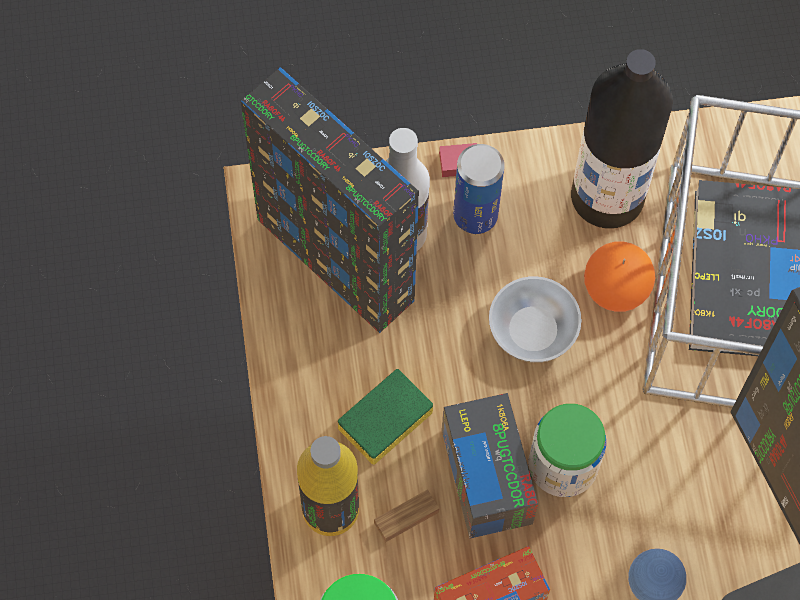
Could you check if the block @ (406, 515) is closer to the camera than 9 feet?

yes

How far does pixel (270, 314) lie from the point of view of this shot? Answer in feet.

Roughly 7.1 feet.

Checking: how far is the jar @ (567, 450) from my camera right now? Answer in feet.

Estimated at 6.5 feet.

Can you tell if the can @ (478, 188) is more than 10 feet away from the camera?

no

